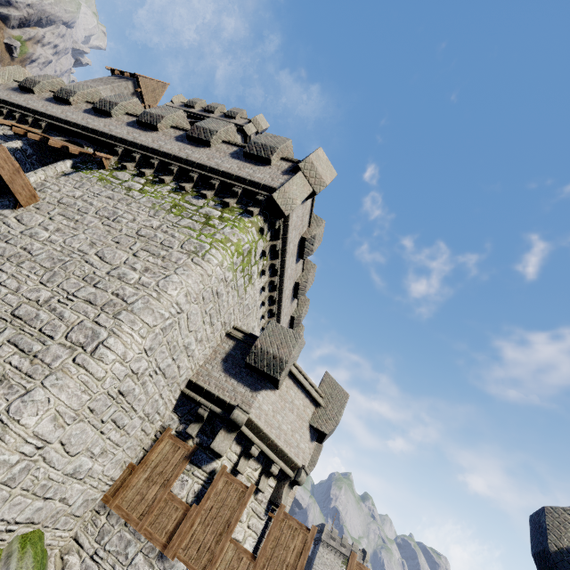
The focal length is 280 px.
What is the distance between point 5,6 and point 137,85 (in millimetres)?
78884

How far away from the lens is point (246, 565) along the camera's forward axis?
22.6 feet

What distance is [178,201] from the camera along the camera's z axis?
1018 centimetres

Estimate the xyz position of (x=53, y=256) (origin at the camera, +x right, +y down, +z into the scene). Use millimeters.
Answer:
(-6415, -803, 7910)

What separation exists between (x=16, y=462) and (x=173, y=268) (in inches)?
191

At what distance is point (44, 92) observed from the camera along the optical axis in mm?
16062

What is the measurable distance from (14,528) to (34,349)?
3311mm

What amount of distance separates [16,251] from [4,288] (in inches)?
57.7

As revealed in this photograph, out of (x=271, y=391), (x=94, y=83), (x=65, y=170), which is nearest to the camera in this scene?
(x=271, y=391)

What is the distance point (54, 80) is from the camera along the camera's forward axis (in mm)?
16266

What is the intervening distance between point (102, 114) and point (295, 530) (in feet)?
61.8

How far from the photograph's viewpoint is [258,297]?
487 inches

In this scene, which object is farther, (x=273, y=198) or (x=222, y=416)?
(x=273, y=198)

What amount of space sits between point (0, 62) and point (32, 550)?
358ft

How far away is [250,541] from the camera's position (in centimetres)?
866

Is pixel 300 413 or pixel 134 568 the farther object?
pixel 300 413

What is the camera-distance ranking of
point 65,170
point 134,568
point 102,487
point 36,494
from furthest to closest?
point 65,170 → point 102,487 → point 134,568 → point 36,494

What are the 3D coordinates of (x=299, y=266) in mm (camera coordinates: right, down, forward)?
(772, -959, 14977)

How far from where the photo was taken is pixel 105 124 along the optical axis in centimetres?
1345

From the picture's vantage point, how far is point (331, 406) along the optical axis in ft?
35.9

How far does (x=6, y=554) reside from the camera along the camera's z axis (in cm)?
528

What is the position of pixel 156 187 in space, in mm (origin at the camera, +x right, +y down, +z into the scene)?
(-4854, -3679, 10750)
